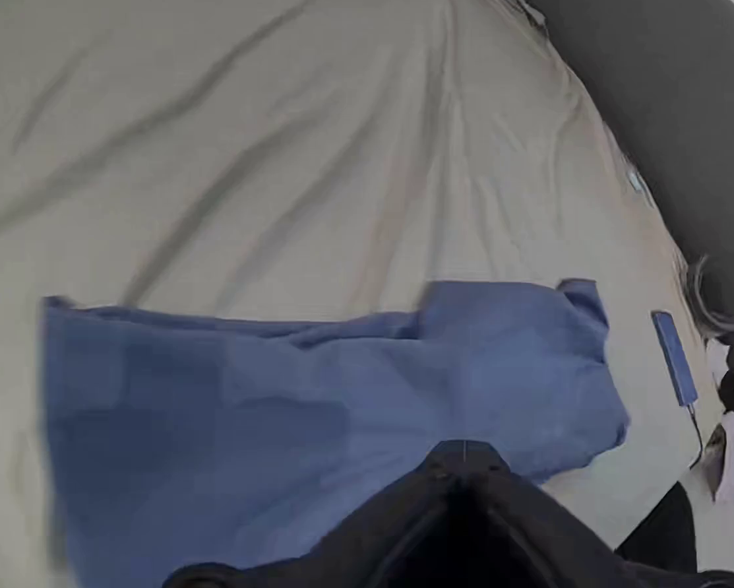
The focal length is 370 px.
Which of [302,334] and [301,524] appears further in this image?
[302,334]

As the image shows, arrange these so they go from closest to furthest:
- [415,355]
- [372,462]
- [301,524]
1. [301,524]
2. [372,462]
3. [415,355]

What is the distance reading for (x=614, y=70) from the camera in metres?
0.74

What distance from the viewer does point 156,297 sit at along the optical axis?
0.711ft

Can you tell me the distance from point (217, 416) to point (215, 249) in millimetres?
109

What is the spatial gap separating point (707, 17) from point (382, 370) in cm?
108.2

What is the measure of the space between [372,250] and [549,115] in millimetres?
531

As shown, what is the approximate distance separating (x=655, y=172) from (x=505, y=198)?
2.001 ft

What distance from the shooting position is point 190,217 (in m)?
0.25

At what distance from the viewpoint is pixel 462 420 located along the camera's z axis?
0.24 m

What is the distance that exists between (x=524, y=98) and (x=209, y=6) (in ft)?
1.75

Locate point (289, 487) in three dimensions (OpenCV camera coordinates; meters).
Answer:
(-0.050, 0.109, 0.198)

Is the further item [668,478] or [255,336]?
[668,478]

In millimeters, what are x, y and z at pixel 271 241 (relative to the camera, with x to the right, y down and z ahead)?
(-70, -36, 266)

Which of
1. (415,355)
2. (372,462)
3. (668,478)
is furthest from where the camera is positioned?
(668,478)

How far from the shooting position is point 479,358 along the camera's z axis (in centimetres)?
26.3

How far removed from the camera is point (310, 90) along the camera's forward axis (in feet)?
1.13

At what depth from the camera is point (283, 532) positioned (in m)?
0.19

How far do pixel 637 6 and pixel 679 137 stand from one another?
0.44 metres

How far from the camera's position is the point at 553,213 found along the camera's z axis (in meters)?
0.45

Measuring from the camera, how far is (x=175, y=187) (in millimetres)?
248

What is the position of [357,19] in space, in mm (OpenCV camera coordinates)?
(-37, -383, 444)

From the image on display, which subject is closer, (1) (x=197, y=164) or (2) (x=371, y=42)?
(1) (x=197, y=164)
